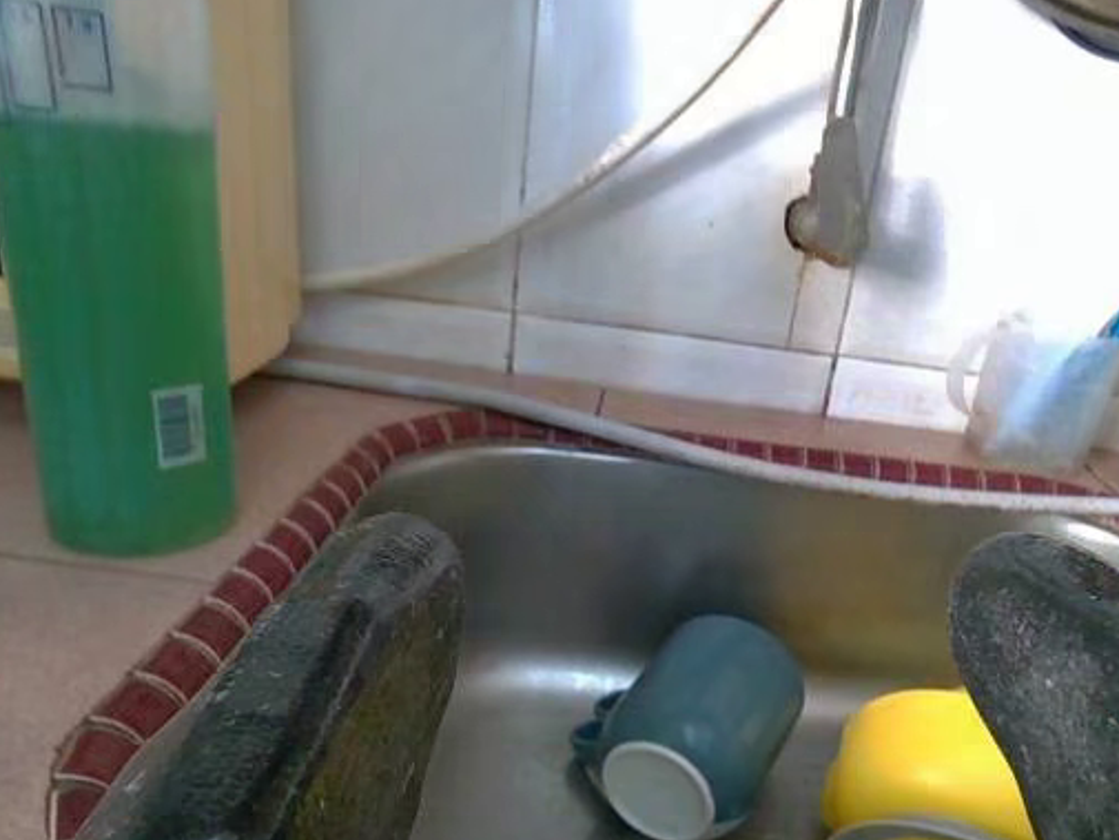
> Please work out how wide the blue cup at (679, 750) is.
76 mm
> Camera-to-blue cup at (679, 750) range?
388 mm
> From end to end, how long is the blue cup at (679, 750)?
110 mm
